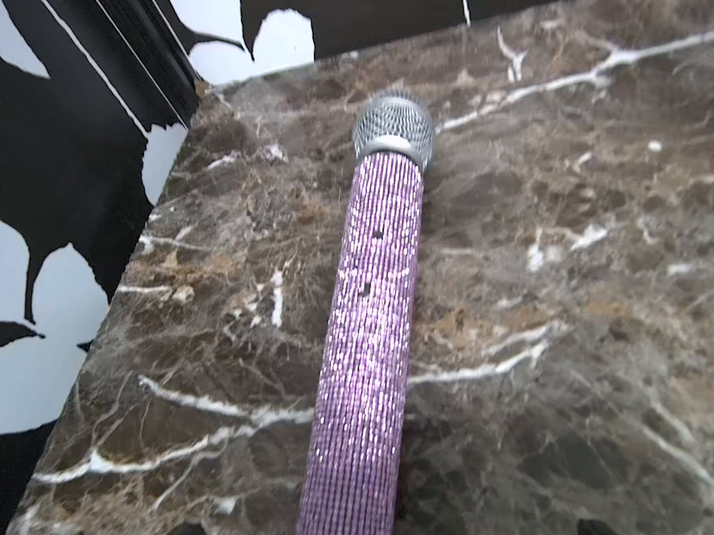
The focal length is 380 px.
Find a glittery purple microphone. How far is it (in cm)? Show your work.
Pixel: (365, 360)
Edge pixels: (326, 333), (409, 341)
Apparent size = √((409 - 326)² + (341 - 333)²) = 83 px
Physical size ≈ 3.5 cm
Distance = focal length · physical size / apparent size = 380 · 3.5 / 83 = 16.0 cm
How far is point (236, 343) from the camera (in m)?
0.22
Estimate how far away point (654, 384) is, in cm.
15.7
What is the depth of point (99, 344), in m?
0.24
